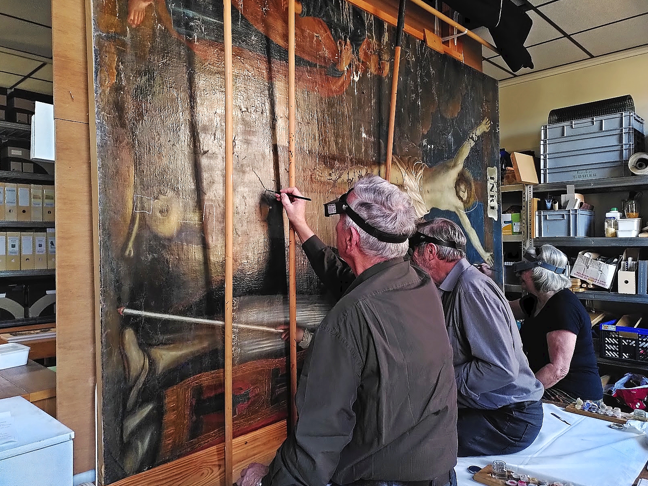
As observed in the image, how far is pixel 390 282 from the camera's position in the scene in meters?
1.21

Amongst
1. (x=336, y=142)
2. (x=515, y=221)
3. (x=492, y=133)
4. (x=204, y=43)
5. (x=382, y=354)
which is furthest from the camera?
(x=515, y=221)

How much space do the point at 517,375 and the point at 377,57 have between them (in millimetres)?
1471

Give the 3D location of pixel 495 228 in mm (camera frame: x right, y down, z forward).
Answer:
(1132, -99, 3069)

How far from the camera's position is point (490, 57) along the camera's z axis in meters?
3.93

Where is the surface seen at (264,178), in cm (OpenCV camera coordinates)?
(-20, -22, 161)

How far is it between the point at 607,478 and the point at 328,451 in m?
1.16

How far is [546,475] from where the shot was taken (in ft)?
5.45

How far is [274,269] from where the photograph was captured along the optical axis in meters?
1.64

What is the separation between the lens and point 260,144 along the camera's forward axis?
1.59 m

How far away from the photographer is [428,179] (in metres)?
2.43

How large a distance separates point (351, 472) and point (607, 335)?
3.27 m

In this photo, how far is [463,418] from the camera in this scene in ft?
6.19

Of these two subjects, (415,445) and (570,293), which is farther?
(570,293)

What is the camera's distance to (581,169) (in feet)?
12.7

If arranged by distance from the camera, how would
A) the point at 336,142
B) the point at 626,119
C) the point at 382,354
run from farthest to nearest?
the point at 626,119
the point at 336,142
the point at 382,354

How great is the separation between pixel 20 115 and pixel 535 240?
4.45m

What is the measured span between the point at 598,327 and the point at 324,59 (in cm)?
326

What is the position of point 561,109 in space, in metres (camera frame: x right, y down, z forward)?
(2.03, -1.14, 3.98)

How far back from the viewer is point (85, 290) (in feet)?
3.89

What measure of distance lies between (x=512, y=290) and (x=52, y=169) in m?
3.90

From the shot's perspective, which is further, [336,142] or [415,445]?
[336,142]

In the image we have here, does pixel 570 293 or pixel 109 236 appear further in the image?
pixel 570 293
